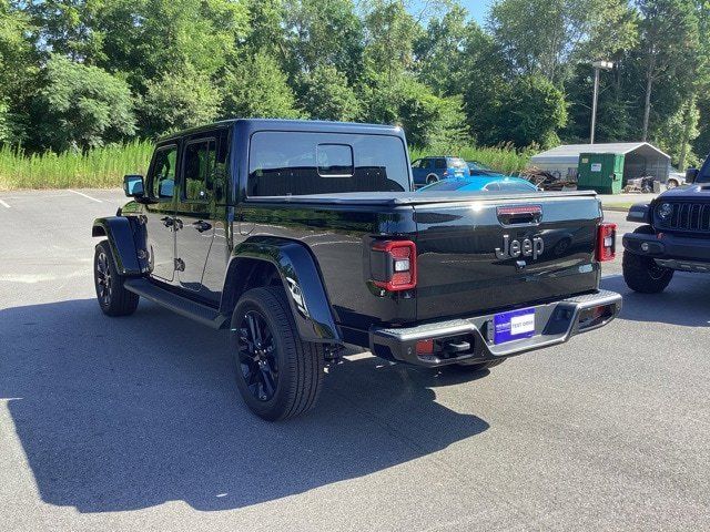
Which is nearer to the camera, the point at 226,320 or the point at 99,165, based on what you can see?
the point at 226,320

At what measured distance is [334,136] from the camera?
5086 mm

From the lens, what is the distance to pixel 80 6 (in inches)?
1315

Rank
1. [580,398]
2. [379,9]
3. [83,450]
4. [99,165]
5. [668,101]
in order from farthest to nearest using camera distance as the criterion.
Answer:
[668,101], [379,9], [99,165], [580,398], [83,450]

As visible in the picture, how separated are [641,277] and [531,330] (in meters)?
5.04

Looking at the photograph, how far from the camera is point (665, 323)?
6578mm

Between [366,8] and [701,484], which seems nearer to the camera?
[701,484]

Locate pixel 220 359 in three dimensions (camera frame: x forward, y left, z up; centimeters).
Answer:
(530, 114, -79)

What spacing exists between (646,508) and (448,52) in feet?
204

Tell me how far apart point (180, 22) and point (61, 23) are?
6176 millimetres

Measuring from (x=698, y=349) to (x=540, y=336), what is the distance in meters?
2.73

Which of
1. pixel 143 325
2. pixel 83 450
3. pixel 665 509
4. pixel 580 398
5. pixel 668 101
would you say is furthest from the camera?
pixel 668 101

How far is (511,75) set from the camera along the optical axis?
52.7m

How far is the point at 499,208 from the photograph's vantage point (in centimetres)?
352

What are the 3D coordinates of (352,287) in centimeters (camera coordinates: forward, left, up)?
(339, 1, -12)

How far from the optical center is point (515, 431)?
385 centimetres

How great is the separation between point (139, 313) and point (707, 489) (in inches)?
223

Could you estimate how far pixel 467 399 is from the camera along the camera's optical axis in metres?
4.39

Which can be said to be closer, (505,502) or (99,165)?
(505,502)

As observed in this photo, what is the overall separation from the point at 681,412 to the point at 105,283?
18.2 feet

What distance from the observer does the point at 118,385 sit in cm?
468

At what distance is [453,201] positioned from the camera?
133 inches

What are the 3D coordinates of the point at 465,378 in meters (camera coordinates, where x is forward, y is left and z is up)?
(4.80, -0.84, -0.86)
